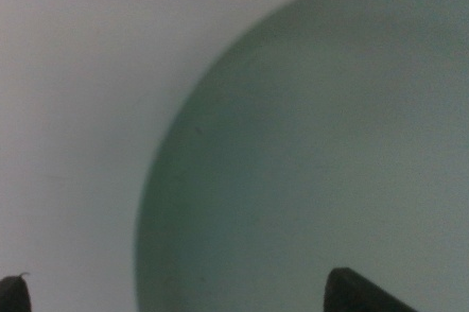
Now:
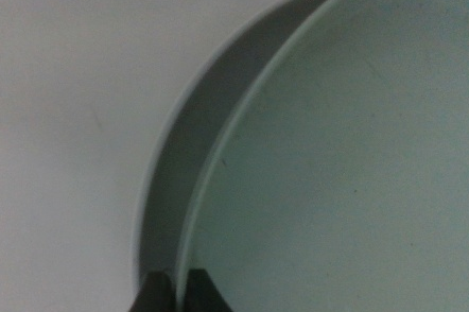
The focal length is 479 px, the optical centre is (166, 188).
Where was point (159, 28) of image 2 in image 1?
out of view
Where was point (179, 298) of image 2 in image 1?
on the gripper
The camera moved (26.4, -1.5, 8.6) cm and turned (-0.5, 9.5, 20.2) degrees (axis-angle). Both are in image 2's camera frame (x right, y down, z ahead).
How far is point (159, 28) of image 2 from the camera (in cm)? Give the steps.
In image 1: out of view, so can't triangulate
Estimated depth ≈ 16.1 cm
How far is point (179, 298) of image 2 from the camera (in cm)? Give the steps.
In image 1: it moves with the camera, so can't triangulate
Estimated depth ≈ 11.6 cm
